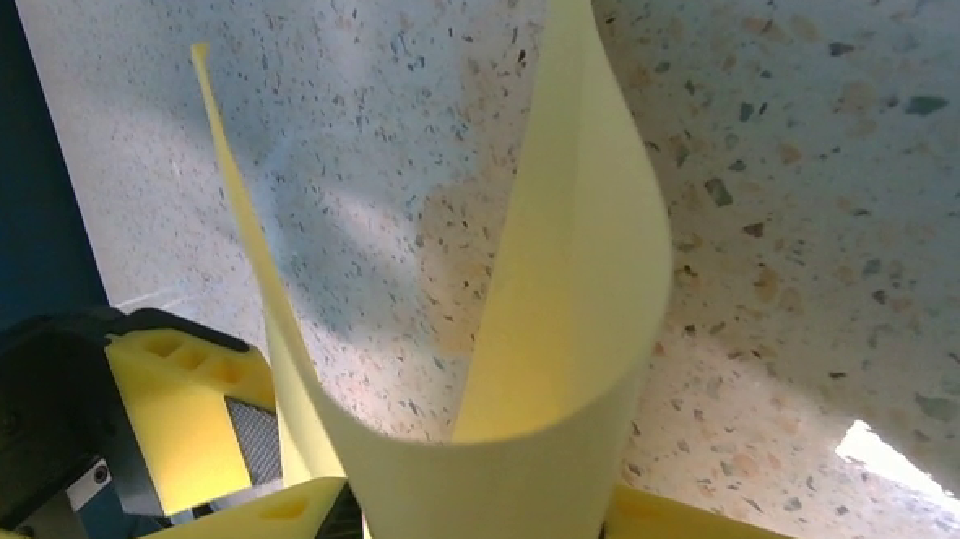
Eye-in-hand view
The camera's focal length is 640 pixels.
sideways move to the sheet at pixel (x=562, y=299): Right: 2.1 cm.
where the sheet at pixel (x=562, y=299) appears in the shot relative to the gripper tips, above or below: Above.
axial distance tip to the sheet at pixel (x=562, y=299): 4.3 cm.
